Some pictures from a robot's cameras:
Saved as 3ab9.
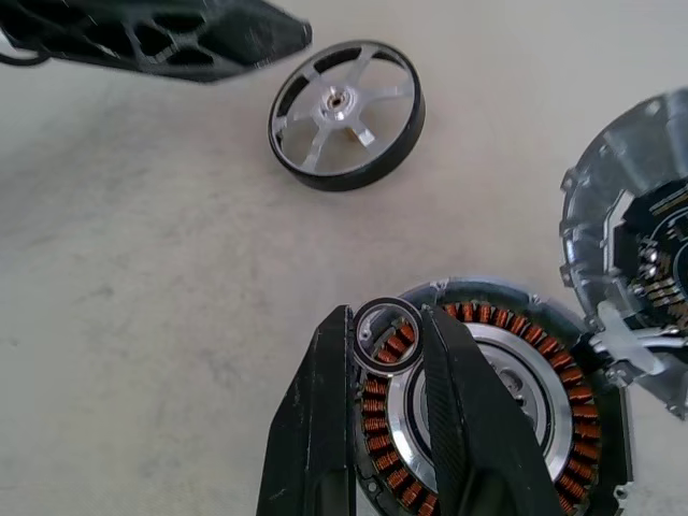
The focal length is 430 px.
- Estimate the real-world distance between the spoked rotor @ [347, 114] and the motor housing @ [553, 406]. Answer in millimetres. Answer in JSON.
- {"value_mm": 152}
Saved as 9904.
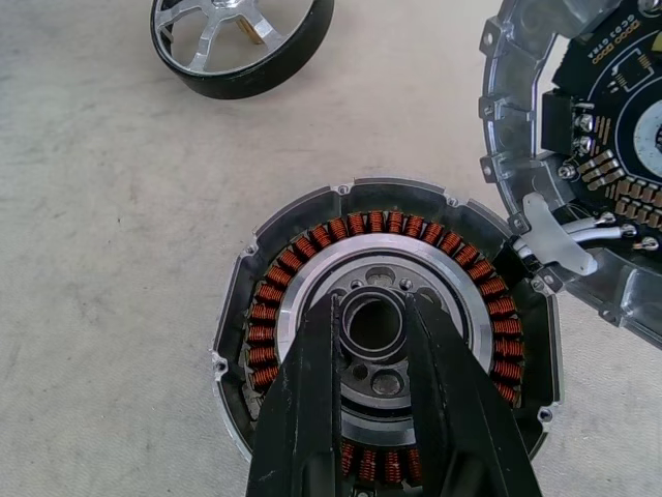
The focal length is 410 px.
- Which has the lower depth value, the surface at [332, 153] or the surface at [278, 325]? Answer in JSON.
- {"value": "surface at [278, 325]"}
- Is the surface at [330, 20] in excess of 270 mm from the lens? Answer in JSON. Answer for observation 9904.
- {"value": false}
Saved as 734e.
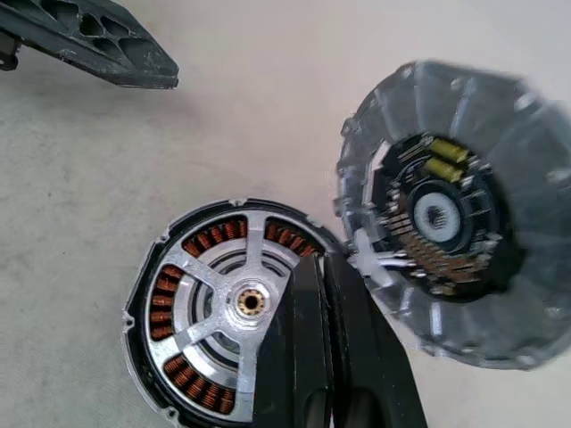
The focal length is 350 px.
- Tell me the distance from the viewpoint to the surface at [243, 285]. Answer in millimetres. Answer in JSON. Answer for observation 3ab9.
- {"value_mm": 180}
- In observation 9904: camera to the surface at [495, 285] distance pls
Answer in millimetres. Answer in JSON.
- {"value_mm": 107}
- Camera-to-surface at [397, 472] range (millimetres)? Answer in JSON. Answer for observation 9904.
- {"value_mm": 94}
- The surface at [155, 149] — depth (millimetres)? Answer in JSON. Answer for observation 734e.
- {"value_mm": 169}
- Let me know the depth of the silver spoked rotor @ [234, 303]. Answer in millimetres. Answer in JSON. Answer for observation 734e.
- {"value_mm": 114}
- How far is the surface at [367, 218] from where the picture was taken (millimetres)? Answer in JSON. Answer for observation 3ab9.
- {"value_mm": 187}
